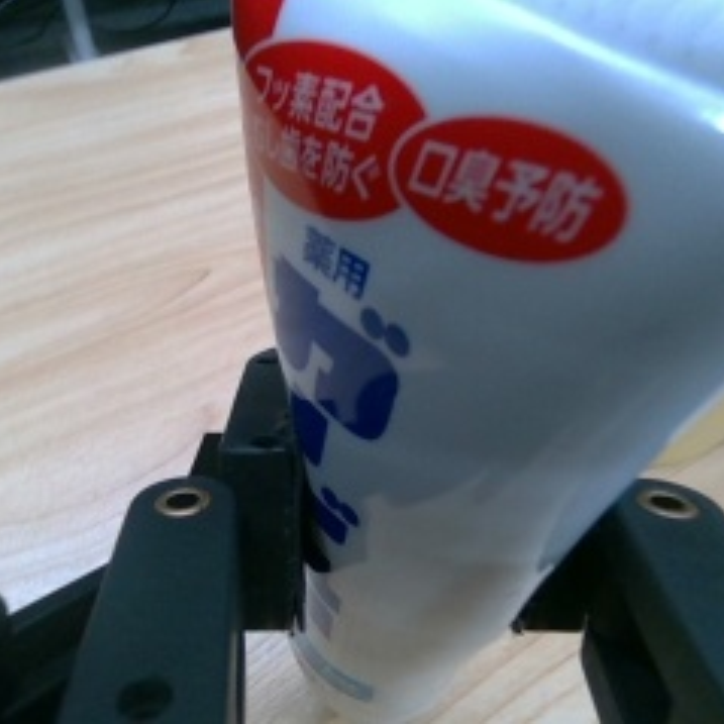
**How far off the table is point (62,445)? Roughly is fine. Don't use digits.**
Zero millimetres.

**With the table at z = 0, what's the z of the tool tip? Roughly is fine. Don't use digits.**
Ninety-five millimetres.

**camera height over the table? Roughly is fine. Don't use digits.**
One hundred ninety millimetres.

